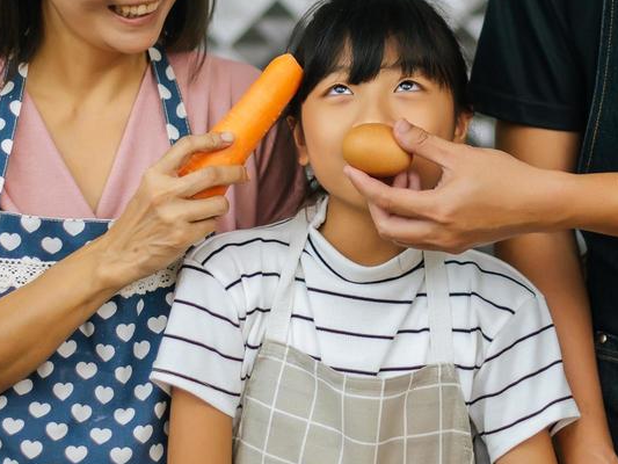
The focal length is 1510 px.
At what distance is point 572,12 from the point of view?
1592 mm

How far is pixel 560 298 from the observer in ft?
5.20

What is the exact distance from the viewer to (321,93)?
59.4 inches

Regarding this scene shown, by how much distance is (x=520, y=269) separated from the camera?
64.1 inches

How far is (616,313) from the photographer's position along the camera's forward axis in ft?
5.26

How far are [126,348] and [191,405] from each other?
0.12 m

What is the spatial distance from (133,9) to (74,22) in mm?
71

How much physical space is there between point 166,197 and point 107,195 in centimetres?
22

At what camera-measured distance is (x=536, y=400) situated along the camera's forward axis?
1.48m

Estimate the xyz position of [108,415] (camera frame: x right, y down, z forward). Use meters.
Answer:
(-0.20, 0.18, 1.52)

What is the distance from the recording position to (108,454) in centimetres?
151

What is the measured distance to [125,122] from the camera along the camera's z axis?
1632mm

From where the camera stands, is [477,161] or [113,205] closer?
[477,161]

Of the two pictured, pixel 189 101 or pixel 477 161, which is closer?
pixel 477 161

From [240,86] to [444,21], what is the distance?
0.26 metres

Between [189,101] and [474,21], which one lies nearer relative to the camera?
[189,101]

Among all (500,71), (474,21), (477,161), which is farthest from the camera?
(474,21)

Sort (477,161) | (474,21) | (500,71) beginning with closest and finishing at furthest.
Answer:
(477,161) → (500,71) → (474,21)

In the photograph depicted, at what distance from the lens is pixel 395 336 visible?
150 cm

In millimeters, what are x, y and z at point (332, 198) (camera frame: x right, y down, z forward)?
(24, -34, 1551)

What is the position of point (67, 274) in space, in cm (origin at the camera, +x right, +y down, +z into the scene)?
(-22, 4, 142)

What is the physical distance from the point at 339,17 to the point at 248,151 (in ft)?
0.59

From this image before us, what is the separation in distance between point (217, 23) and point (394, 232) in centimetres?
166
